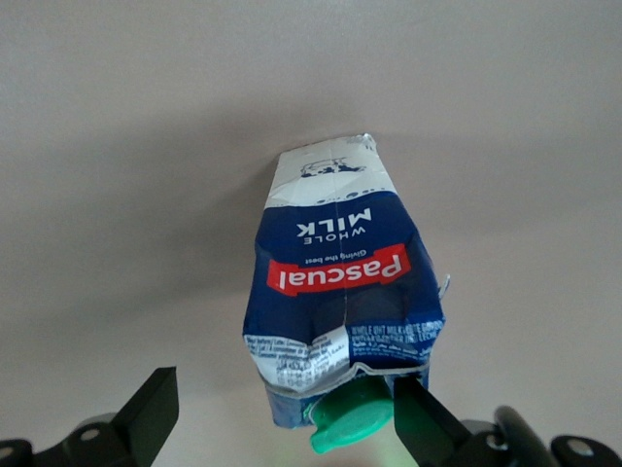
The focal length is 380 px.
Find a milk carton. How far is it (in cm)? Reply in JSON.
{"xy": [340, 312], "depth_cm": 11.6}
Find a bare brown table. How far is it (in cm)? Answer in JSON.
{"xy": [125, 146], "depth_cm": 27.7}
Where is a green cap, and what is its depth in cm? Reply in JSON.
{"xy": [348, 416], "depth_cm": 12.3}
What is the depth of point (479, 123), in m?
0.28
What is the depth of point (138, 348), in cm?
36.1
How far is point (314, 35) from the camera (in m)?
0.25
